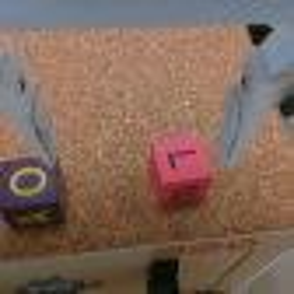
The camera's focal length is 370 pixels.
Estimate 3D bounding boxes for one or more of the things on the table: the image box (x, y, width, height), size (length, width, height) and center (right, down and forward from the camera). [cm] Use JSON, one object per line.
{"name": "pink letter cube", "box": [150, 136, 64, 67], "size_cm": [3.8, 3.4, 3.5], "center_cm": [2.2, 1.8, 25.9]}

